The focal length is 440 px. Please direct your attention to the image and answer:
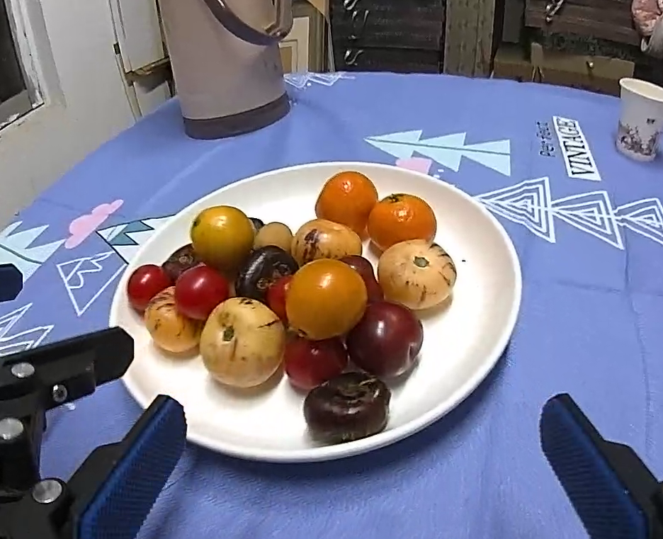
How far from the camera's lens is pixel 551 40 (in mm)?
1102

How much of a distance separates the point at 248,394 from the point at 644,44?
1.40 meters

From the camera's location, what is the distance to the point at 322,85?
0.65 m

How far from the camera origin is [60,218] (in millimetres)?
440

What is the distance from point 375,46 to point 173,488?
4.865 feet

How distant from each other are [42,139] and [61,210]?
1.04 m

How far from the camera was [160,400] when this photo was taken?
10.4cm

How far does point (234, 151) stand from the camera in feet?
1.65

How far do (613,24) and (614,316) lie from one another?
1.27 meters

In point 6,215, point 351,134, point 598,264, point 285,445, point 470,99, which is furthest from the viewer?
point 6,215

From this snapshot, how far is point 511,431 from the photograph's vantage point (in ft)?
0.65

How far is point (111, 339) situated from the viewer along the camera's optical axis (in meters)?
0.13

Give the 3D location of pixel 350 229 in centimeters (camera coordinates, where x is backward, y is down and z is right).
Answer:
(-28.2, -2.6, 1.2)

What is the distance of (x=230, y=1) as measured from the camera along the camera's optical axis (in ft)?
1.47

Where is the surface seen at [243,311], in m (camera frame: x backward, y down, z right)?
(-0.221, 0.021, -0.046)

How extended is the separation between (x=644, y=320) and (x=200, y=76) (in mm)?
551

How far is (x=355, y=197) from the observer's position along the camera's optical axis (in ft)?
0.99

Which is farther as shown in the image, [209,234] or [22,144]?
[22,144]

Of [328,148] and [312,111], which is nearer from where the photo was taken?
[328,148]

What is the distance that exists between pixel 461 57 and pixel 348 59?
1.305 ft

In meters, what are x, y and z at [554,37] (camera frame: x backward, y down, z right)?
(-1.092, -0.738, 0.685)

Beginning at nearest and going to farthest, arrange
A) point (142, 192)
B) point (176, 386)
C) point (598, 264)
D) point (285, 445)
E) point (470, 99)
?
point (285, 445)
point (176, 386)
point (598, 264)
point (142, 192)
point (470, 99)
